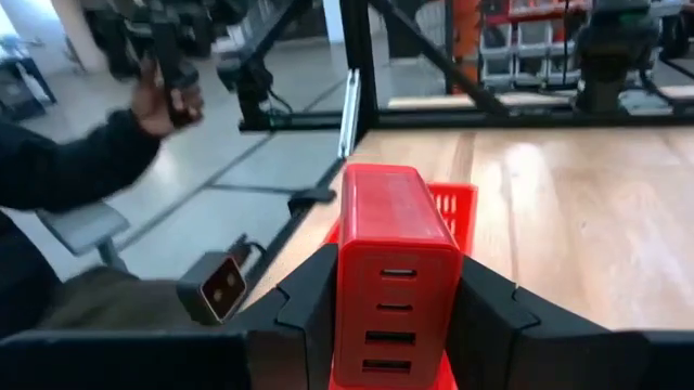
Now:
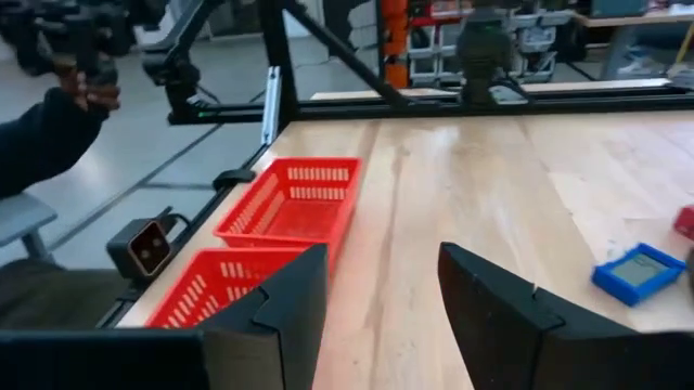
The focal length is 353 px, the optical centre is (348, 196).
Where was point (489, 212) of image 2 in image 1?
[655, 265]
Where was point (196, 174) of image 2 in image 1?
[260, 177]
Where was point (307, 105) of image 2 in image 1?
[388, 113]
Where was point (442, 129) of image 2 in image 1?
[555, 144]
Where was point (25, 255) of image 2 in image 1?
[99, 261]
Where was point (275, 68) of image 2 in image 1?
[355, 74]
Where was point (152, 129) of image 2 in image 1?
[218, 130]
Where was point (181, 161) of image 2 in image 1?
[244, 164]
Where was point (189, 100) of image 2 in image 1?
[261, 107]
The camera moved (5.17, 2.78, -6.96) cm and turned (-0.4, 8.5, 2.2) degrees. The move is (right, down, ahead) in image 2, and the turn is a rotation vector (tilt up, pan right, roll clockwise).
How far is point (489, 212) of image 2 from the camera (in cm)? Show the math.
In image 1: (655, 265)
Lens distortion: small
Without the rotation = (655, 265) rotated by (0.4, -8.5, -2.2) degrees = (575, 246)
Shift in x = 575 - 489 = 86 px
Pixels from centre = 575 - 348 = 227 px
Depth = (focal length * move right - pixels from centre * move ahead) / shift = (353 * 5.17 - 227 * (-6.96)) / 86 = (1825.01 - (-1579.92)) / 86 = 3404.93 / 86 = 39.6 cm
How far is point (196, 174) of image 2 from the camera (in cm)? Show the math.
In image 1: (260, 177)
Lens distortion: small
Without the rotation = (260, 177) rotated by (0.4, -8.5, -2.2) degrees = (201, 178)
Shift in x = 201 - 196 = 5 px, too small to triangulate
Depth by eye: about 232.0 cm
